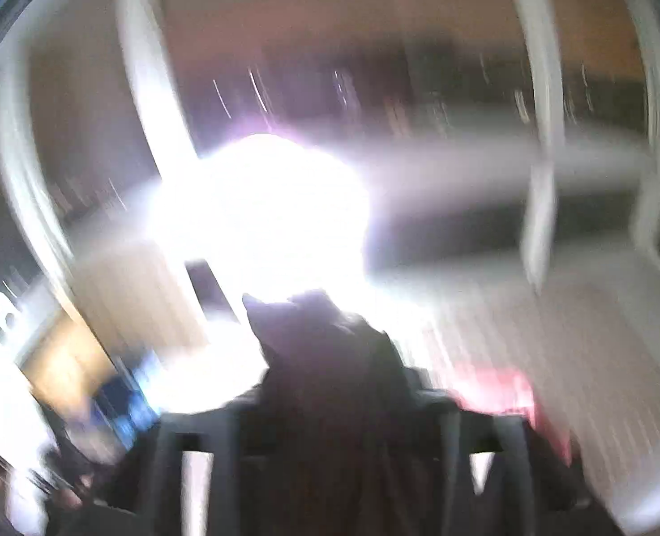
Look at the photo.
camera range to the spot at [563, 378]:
42 centimeters
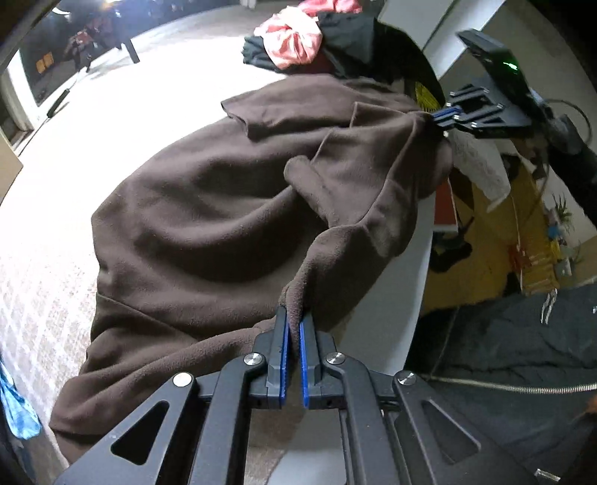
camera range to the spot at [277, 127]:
20 centimeters
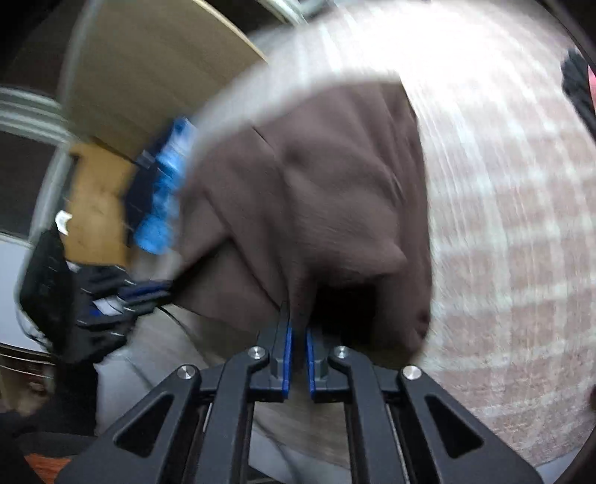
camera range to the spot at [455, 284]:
14 centimeters
